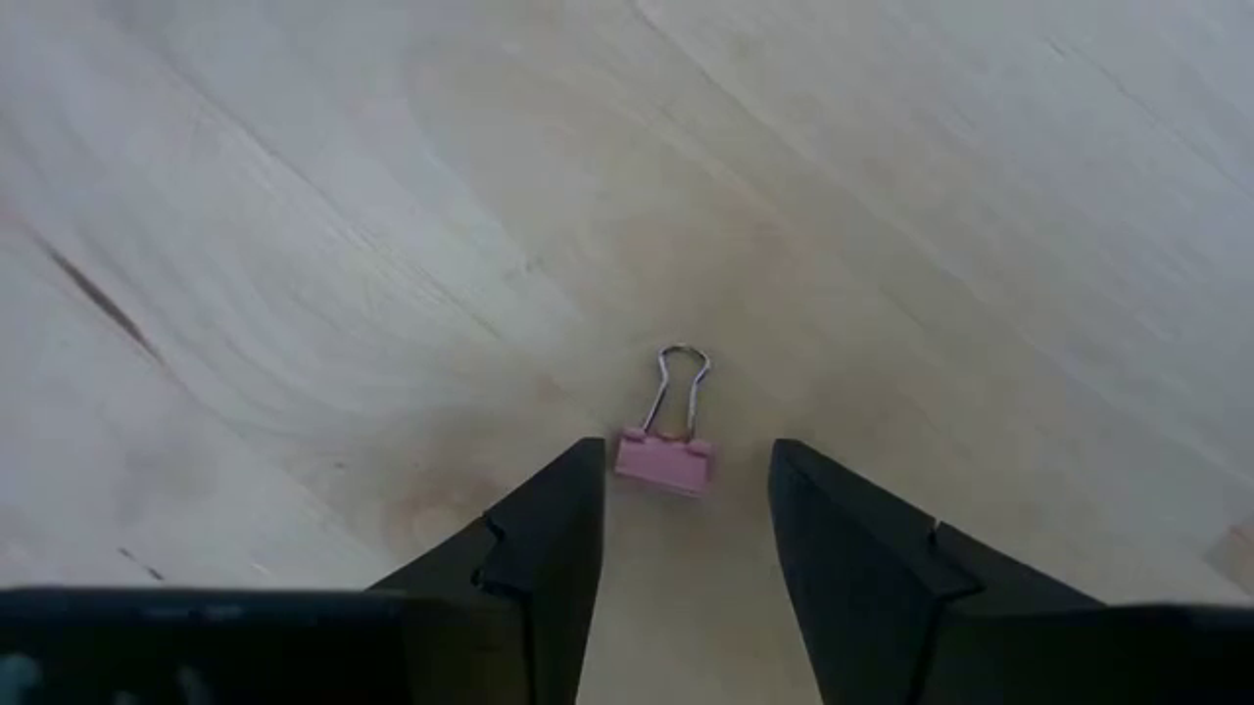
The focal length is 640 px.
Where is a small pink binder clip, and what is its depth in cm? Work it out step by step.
Pixel: (669, 461)
Opposite edges: (658, 483), (692, 346)
Size in pixels = sqrt((692 - 658)^2 + (483 - 346)^2) = 141 px
Real size: about 2.5 cm
Distance from the camera = focal length * real size / size in pixels = 640 * 2.5 / 141 = 11.3 cm
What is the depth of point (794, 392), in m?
0.111
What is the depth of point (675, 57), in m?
0.107
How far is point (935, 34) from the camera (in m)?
0.104
